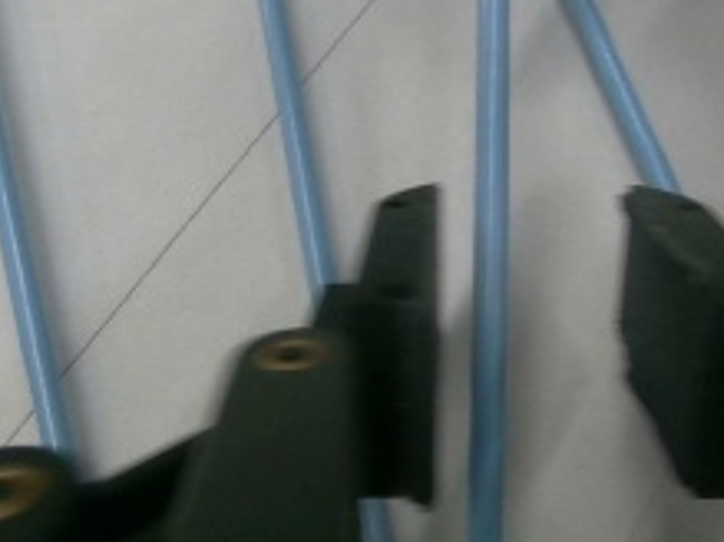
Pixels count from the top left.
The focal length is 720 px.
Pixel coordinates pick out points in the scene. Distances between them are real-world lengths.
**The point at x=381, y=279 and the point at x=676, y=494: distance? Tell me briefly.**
Around 6.1 centimetres.

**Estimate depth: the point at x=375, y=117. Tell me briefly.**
Close to 13.5 centimetres.

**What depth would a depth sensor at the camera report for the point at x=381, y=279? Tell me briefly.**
7.7 centimetres.

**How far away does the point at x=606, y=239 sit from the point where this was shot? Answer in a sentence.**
I'd say 11.9 centimetres.

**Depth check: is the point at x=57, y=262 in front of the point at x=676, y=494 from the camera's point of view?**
No

